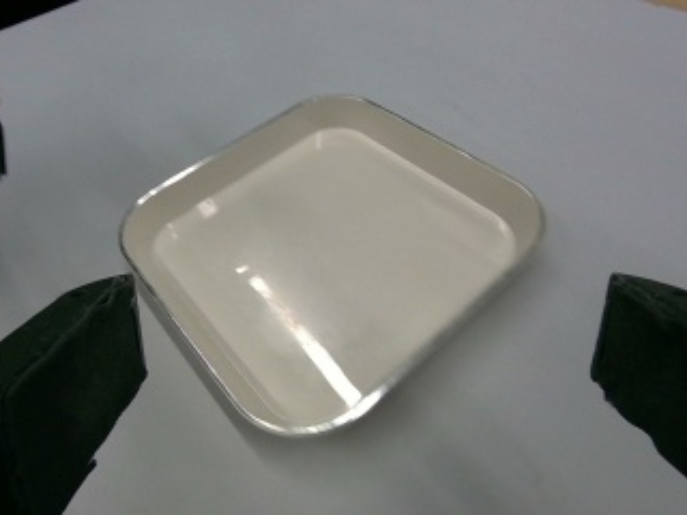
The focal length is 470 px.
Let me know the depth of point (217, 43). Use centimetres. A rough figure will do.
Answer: 35 centimeters
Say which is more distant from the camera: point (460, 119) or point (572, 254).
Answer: point (460, 119)
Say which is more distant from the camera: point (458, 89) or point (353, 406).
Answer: point (458, 89)
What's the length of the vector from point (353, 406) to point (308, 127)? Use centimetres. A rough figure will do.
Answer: 16 centimeters
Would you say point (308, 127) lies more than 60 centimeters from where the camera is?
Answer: no
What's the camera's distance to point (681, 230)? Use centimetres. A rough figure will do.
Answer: 21 centimeters
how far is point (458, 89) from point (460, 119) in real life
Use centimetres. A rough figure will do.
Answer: 3 centimeters
